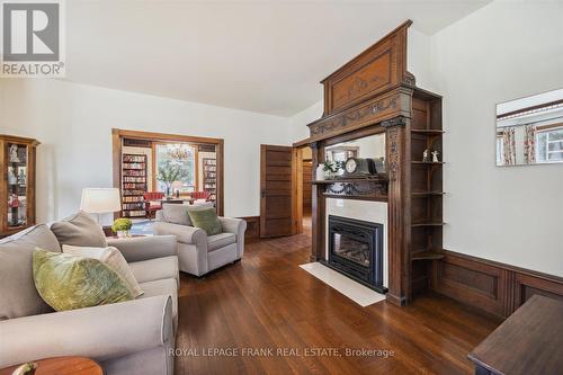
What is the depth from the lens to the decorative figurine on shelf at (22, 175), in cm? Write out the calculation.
Edge pixels: (22, 166), (22, 185)
True size across the view ≈ 23.5 cm
Size in pixels = 185 - 166 = 19 px
Focal length ≈ 230 px
Depth = focal length × true size / size in pixels = 230 × 23.5 / 19 = 284.5 cm
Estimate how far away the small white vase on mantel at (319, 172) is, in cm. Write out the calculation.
Edge pixels: (320, 163), (320, 180)
True size across the view ≈ 25.3 cm
Size in pixels = 180 - 163 = 17 px
Depth = focal length × true size / size in pixels = 230 × 25.3 / 17 = 342.3 cm
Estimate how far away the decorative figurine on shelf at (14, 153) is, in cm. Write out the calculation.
Edge pixels: (13, 144), (14, 163)
True size across the view ≈ 23.3 cm
Size in pixels = √((14 - 13)² + (163 - 144)²) = 19 px
Depth = focal length × true size / size in pixels = 230 × 23.3 / 19 = 282.1 cm
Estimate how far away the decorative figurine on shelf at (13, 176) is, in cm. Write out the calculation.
Edge pixels: (11, 166), (13, 184)
True size across the view ≈ 22.5 cm
Size in pixels = √((13 - 11)² + (184 - 166)²) = 18 px
Depth = focal length × true size / size in pixels = 230 × 22.5 / 18 = 287.5 cm
